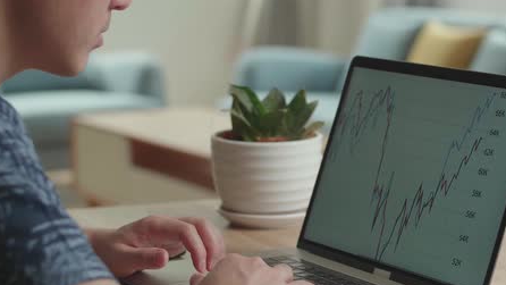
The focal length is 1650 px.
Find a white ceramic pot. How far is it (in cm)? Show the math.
Location: (266, 174)
Edge pixels: (213, 175), (317, 172)
Span in the image = √((317 - 213)² + (175 - 172)²) = 104 px
Real span ≈ 11.9 cm
Depth = focal length × real span / span in the image = 1650 × 11.9 / 104 = 188.8 cm
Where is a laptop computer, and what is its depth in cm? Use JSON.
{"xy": [401, 200], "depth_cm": 165.2}
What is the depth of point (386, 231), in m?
1.664
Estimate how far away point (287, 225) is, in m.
1.929
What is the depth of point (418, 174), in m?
1.638
